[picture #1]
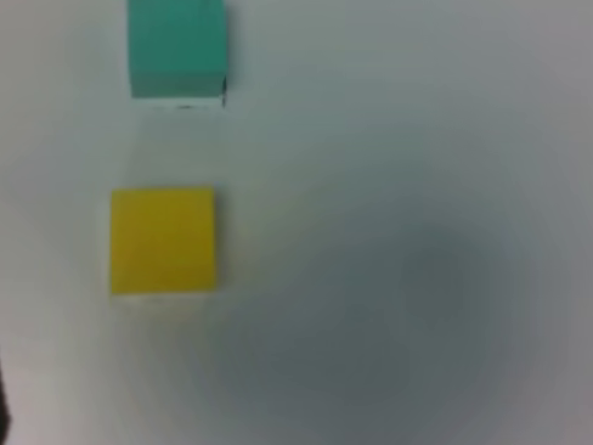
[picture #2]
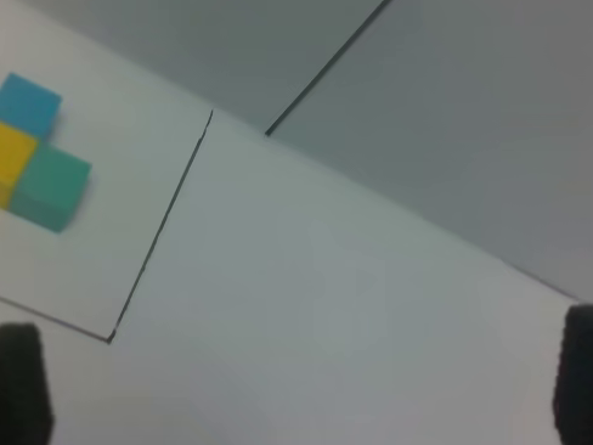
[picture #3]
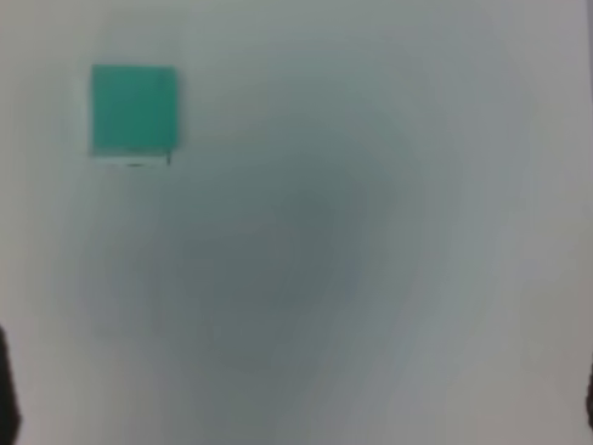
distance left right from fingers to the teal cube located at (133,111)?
Close to 7 cm left.

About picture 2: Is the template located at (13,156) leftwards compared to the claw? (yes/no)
Yes.

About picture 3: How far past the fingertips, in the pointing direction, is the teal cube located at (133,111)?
Roughly 24 cm.

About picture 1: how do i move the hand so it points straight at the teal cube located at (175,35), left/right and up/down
Needs 4 cm left and 1 cm up to point at the teal cube located at (175,35).

